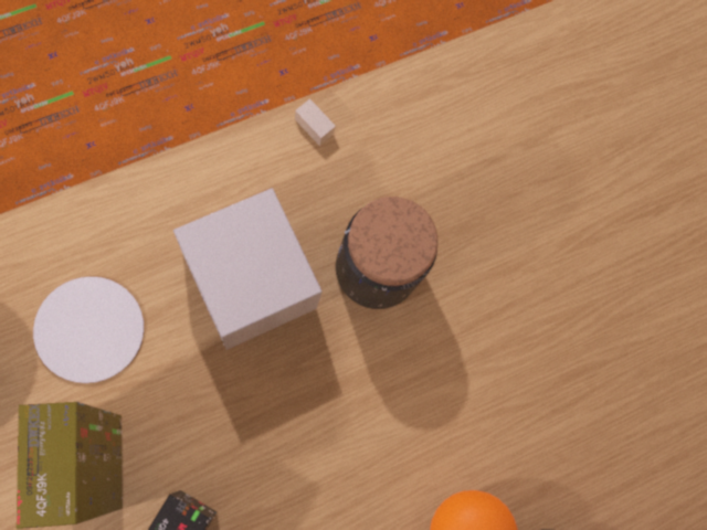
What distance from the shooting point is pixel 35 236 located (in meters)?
0.782

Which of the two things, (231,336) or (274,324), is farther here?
(274,324)

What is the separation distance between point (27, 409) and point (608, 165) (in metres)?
0.597

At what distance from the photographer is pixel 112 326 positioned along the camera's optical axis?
767 millimetres

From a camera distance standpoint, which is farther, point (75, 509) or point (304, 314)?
point (304, 314)

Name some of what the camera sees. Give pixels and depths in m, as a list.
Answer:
- coaster [88,329]: 0.764 m
- jar [386,252]: 0.694 m
- block [314,122]: 0.814 m
- box [249,267]: 0.712 m

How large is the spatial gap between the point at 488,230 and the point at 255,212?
24.3cm

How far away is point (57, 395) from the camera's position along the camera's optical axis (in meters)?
0.752

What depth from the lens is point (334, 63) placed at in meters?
1.650

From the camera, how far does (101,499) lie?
0.643m

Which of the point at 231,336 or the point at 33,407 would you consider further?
the point at 231,336

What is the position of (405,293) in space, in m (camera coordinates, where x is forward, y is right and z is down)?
(0.734, 0.046, 0.025)

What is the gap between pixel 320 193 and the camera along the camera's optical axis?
0.820m

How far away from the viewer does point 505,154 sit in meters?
0.850

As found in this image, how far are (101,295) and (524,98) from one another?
465 millimetres

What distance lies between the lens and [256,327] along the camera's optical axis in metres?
0.732

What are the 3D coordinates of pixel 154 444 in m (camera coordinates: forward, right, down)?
(0.751, -0.179, 0.161)

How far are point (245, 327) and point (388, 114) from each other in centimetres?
27.9
